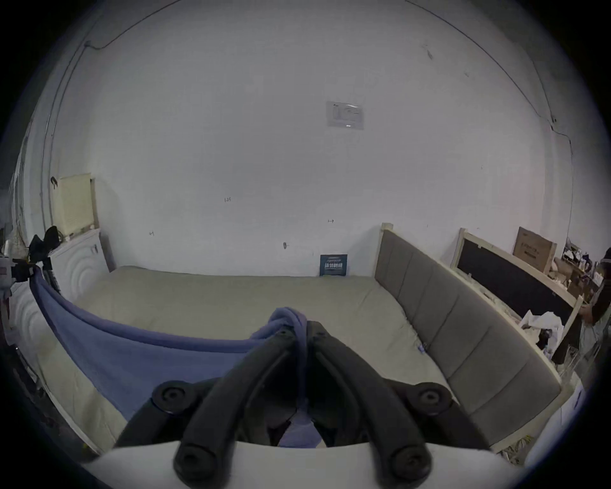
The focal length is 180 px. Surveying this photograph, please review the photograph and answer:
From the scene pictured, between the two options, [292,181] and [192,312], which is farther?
[292,181]

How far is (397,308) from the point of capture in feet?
2.407

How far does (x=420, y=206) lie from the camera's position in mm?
1053

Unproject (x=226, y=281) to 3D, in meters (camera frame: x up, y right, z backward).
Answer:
(-0.217, -0.472, -1.005)

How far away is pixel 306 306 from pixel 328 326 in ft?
0.535

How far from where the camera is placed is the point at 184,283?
925 mm

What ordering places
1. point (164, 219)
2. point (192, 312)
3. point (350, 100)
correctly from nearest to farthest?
1. point (192, 312)
2. point (350, 100)
3. point (164, 219)

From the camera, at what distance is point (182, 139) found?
80.1cm

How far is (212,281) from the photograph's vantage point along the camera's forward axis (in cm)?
98.5

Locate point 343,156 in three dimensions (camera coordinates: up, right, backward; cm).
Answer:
(49.5, 21.3, -92.7)

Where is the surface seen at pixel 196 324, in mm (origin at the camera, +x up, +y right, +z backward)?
(-340, -465, -632)

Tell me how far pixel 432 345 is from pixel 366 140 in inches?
41.54

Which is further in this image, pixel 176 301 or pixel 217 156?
pixel 217 156

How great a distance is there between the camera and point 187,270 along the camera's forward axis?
1.079 m

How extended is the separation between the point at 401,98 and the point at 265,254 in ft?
4.378

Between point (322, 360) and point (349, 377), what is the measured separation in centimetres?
1.9

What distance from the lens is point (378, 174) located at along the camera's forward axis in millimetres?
973

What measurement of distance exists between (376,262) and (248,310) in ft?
2.747

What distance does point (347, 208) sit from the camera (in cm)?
103.1

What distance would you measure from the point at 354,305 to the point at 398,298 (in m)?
0.219

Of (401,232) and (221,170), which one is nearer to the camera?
(221,170)

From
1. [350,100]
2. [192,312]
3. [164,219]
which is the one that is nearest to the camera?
[192,312]

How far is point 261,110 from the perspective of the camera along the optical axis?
0.800 metres
